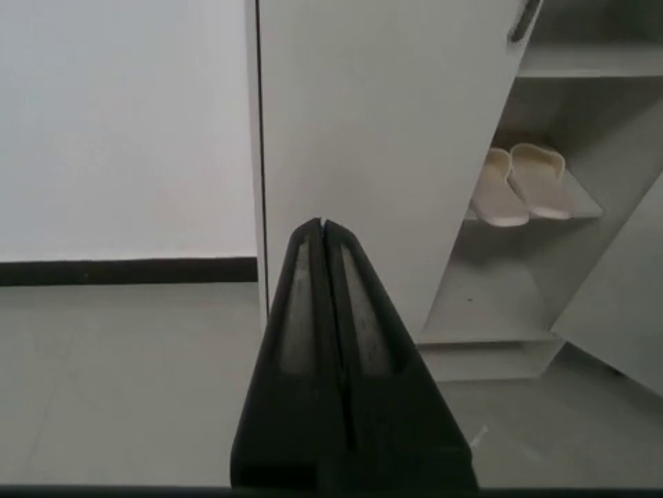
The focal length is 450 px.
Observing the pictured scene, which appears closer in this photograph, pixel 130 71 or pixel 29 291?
pixel 130 71

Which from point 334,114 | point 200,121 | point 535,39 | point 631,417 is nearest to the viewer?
point 334,114

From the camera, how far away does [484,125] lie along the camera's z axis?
0.51 meters

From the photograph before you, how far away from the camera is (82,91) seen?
0.71 m

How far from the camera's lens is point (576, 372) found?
954 mm

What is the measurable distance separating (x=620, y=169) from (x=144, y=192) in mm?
794

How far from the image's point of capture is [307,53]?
419 mm

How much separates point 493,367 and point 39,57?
0.97m

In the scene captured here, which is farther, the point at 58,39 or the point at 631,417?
the point at 631,417

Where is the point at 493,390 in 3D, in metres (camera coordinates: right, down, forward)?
(0.313, 0.277, 0.914)

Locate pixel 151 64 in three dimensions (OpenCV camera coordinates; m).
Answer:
(-0.286, -0.292, 0.692)

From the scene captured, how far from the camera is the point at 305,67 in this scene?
428 mm

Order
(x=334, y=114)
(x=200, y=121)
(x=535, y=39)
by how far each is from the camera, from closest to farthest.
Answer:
(x=334, y=114) < (x=535, y=39) < (x=200, y=121)

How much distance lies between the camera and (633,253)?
678mm

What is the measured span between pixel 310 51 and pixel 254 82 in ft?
0.19

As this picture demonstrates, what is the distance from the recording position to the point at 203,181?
33.45 inches

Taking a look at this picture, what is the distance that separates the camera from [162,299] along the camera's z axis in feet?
3.20

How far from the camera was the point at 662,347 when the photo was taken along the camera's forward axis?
2.367 ft

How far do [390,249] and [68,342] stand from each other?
27.76 inches

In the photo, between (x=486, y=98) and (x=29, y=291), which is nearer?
(x=486, y=98)

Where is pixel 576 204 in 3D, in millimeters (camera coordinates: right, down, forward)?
(378, -70, 744)

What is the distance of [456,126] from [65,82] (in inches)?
24.02

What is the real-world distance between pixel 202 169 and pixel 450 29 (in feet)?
1.75
